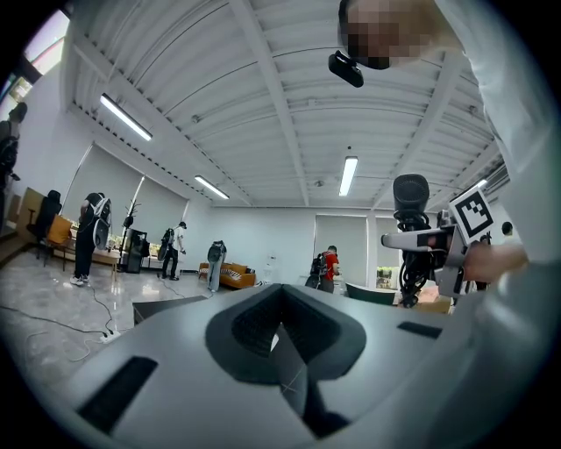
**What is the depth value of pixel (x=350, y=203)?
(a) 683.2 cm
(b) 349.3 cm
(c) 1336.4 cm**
(b) 349.3 cm

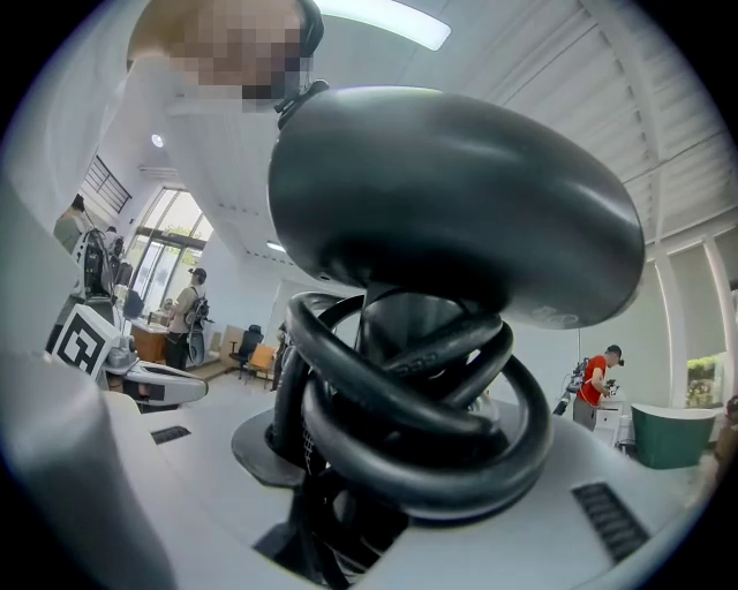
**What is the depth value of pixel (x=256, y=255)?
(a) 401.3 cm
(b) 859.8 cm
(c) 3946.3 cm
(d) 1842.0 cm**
(a) 401.3 cm

